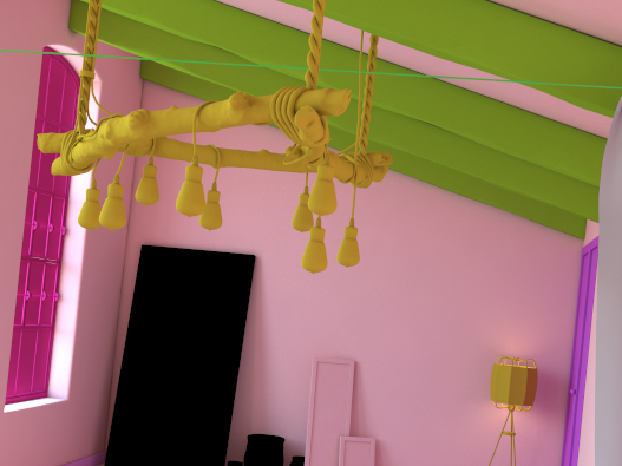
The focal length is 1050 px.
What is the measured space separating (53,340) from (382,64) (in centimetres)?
458

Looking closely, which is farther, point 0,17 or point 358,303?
point 358,303

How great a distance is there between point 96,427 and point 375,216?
3.40m

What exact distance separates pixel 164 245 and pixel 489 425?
366cm

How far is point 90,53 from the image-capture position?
4.73 m

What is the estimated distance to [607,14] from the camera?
13.3ft

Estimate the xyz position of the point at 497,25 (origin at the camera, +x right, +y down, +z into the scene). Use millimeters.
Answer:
(792, -880, 4447)

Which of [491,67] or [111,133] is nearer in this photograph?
[111,133]

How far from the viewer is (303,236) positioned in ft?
33.9

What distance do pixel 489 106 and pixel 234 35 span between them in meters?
1.67

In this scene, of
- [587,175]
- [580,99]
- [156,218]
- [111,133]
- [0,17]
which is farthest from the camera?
[156,218]

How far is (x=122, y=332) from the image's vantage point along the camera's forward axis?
34.7ft

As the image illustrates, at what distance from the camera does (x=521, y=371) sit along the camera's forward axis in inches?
369

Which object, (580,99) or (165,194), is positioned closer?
(580,99)

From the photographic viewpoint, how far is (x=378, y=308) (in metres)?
10.1

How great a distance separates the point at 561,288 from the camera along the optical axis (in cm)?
986

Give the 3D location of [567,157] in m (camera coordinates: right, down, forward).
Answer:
(1.56, -0.46, 6.32)

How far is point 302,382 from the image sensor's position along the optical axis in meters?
10.2

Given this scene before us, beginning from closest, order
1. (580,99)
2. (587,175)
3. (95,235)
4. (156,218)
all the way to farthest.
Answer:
1. (580,99)
2. (587,175)
3. (95,235)
4. (156,218)

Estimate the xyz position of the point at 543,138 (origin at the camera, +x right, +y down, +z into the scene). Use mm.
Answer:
(1421, -578, 6352)

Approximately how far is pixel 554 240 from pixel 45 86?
480cm

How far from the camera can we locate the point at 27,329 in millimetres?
9095

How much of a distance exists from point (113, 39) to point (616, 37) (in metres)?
5.45
